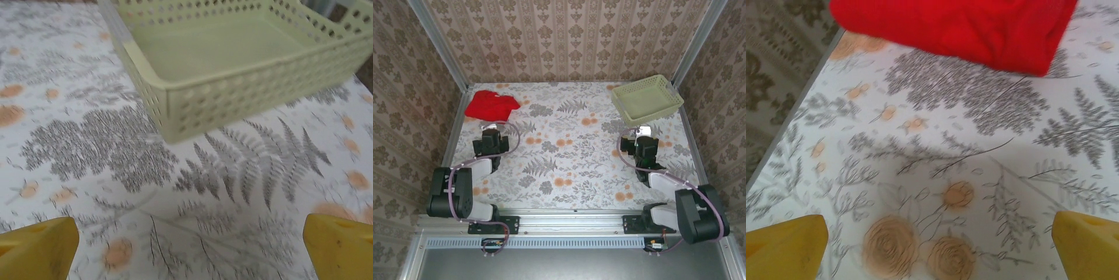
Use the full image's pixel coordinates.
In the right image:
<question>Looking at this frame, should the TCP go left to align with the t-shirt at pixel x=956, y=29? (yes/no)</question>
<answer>No.</answer>
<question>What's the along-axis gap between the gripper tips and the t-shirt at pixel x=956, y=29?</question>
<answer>That'd be 13.0 cm.</answer>
